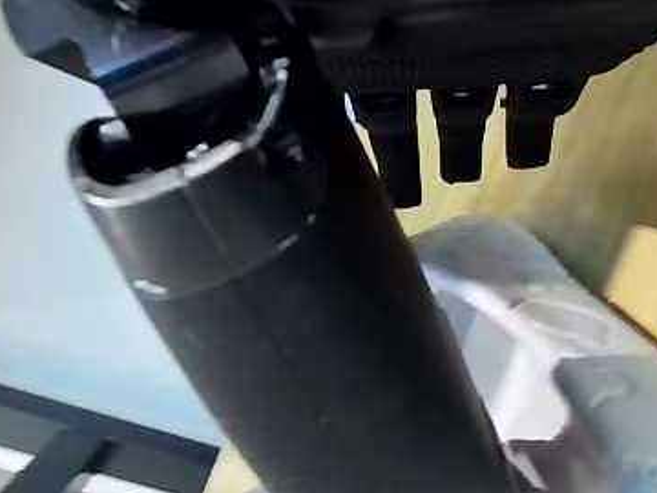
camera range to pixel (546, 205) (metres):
0.18
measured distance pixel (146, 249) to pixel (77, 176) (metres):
0.01
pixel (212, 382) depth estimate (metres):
0.06
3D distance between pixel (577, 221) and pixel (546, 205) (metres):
0.02
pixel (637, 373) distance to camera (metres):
0.10
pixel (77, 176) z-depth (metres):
0.06
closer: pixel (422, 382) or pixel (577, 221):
pixel (422, 382)
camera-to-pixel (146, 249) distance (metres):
0.06
